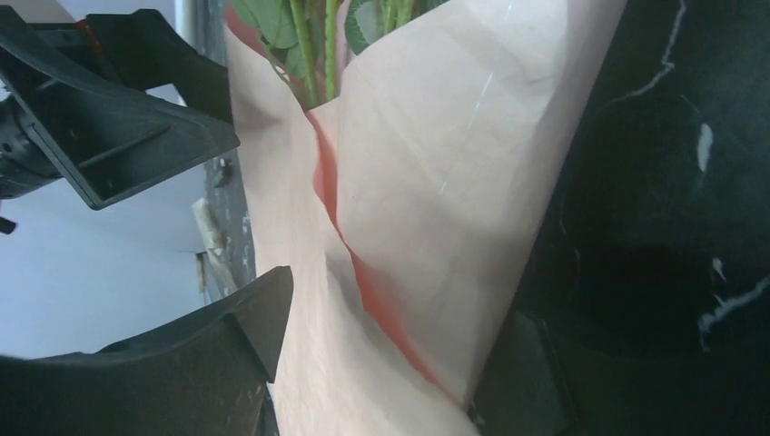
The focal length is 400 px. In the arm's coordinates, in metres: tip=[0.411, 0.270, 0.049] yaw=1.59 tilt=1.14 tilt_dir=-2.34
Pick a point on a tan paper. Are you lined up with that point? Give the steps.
Tan paper: at (448, 126)
Where the gripper would land, going straight down: (380, 272)
Error right in the picture ≈ 0.039 m
Error up in the picture ≈ 0.051 m
Picture right, in the arm's axes = (cos(yaw), sin(yaw)) = (cos(1.59), sin(1.59)) = (-0.019, 1.000)
Picture up, in the arm's axes = (-sin(yaw), cos(yaw)) = (-1.000, -0.019)
Move = error right × picture right + error up × picture up = 0.039 × (-0.019, 1.000) + 0.051 × (-1.000, -0.019) = (-0.052, 0.038) m
New position = tip + move = (0.411, 0.270) + (-0.052, 0.038) = (0.359, 0.308) m
Length of the move = √((-0.052)² + 0.038²) = 0.064 m
Lined up (within 0.02 m)? 0.064 ≥ 0.02, so no
